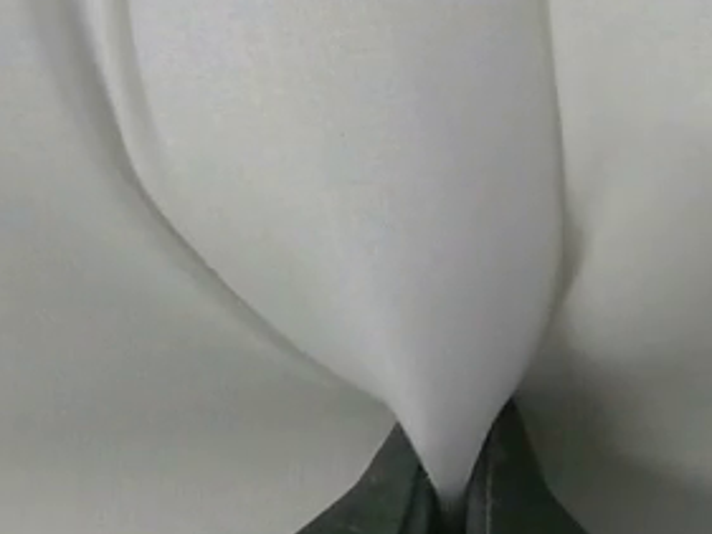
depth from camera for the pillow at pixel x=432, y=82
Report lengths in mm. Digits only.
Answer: 145
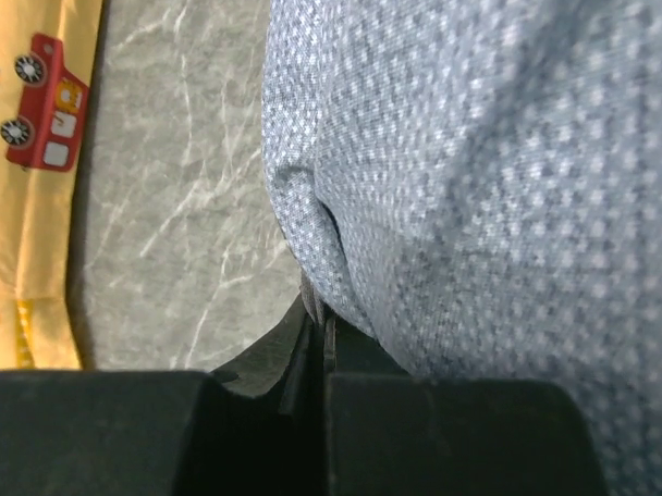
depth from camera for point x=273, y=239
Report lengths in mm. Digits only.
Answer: 288
